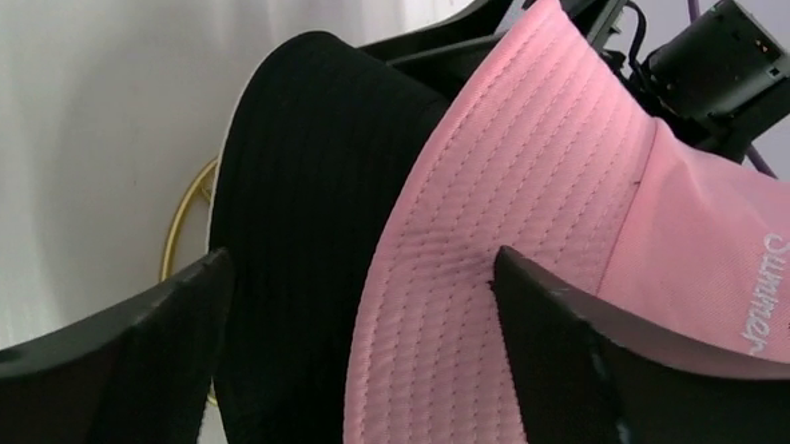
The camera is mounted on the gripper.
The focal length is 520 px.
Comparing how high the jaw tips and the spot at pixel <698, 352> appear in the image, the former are higher.
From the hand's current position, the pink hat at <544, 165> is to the right.
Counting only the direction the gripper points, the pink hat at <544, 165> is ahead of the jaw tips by 0.9 inches.
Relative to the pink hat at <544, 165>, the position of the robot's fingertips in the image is lower.
